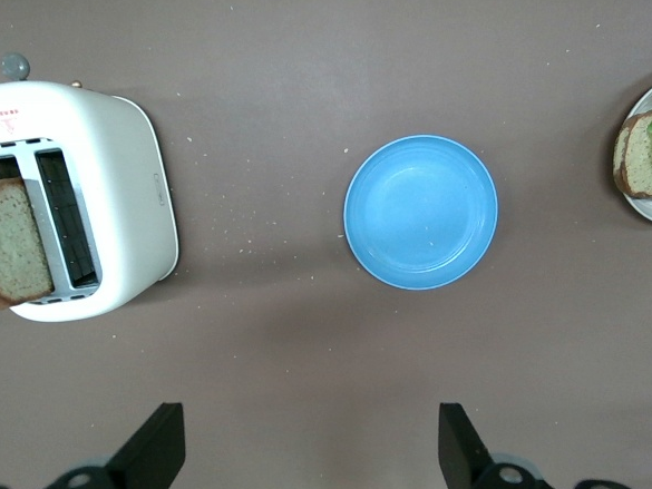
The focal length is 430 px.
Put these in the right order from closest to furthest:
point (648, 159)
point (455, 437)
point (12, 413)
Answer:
1. point (455, 437)
2. point (648, 159)
3. point (12, 413)

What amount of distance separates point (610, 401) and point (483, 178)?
1.326 feet

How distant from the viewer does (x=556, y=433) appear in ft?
2.099

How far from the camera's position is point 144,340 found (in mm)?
598

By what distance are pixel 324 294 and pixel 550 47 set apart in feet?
1.410

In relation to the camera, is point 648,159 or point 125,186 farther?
point 648,159

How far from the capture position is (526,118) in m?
0.550

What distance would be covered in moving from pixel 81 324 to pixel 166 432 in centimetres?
53.6

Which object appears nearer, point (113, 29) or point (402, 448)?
point (113, 29)

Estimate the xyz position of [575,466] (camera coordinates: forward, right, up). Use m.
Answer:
(0.651, 0.389, -0.346)

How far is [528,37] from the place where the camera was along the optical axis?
0.531 m

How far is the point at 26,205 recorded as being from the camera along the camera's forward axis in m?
0.399

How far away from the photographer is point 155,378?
0.609 meters

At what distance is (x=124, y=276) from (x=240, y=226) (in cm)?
17.8

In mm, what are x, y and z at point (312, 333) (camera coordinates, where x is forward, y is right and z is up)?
(601, -18, -124)

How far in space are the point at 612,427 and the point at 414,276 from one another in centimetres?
40.5

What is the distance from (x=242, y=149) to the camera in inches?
21.68

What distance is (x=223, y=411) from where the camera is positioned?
0.622 m

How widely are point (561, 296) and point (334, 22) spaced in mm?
477

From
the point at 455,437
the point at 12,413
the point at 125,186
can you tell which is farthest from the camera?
the point at 12,413

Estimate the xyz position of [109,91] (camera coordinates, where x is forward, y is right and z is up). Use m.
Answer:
(0.534, -0.264, 0.186)

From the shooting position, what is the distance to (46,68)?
527mm

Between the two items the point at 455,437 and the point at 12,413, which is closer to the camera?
the point at 455,437
